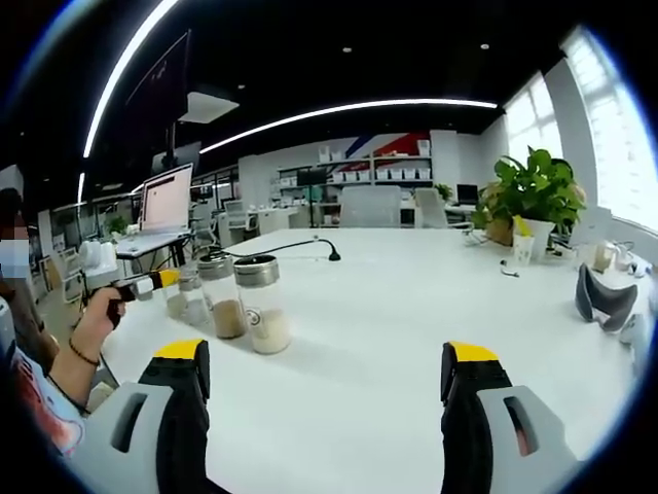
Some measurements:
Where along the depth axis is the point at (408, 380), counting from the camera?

The image puts the point at (408, 380) at a depth of 7.6 in.

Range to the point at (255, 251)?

In camera coordinates, the point at (255, 251) has a depth of 32.9 in.

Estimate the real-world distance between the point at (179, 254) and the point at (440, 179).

A string stretched from the point at (179, 254) to the point at (440, 179) would measure 201.6 in.

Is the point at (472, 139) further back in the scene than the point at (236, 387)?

yep

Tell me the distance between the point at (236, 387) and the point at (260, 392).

The Euclidean distance from the point at (236, 387) to the point at (260, 392) measures 1.2 in.

